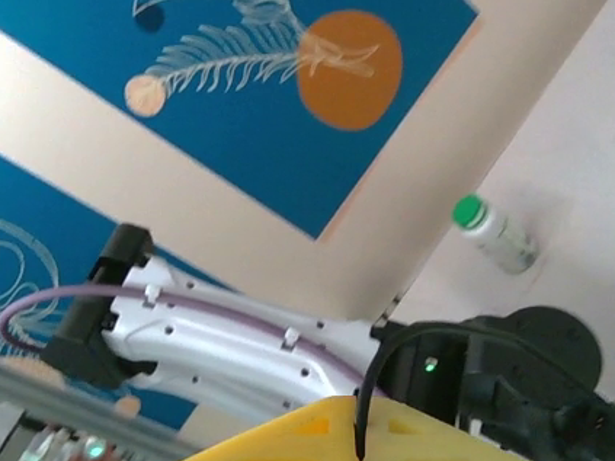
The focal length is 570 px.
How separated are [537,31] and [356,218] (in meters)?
0.404

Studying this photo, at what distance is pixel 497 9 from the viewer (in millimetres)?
823

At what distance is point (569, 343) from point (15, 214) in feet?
2.186

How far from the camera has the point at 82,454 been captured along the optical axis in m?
1.219

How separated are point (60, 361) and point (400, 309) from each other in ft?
1.632

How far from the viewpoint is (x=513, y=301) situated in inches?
25.23

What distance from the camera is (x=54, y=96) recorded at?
703 millimetres

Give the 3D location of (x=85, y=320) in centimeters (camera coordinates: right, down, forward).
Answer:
(-14.0, 5.7, 37.4)

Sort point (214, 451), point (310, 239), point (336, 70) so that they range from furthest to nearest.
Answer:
point (310, 239) > point (336, 70) > point (214, 451)

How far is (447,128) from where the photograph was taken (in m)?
0.854

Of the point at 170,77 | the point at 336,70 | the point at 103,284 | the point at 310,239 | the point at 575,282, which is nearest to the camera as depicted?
the point at 103,284

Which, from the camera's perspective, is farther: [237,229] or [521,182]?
[237,229]

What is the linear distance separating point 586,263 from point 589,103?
0.249 meters

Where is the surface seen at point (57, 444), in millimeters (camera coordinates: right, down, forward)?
(-503, 432, 1197)

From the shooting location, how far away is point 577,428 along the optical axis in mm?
315

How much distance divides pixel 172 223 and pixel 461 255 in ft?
1.287

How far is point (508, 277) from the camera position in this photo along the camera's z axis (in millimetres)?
669

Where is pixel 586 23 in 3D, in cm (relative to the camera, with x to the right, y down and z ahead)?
(44.8, -33.1, 87.4)

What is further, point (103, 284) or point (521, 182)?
point (521, 182)

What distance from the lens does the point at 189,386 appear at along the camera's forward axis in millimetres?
463

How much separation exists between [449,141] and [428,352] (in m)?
0.552

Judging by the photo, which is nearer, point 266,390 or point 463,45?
point 266,390

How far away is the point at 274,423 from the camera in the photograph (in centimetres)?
8.2
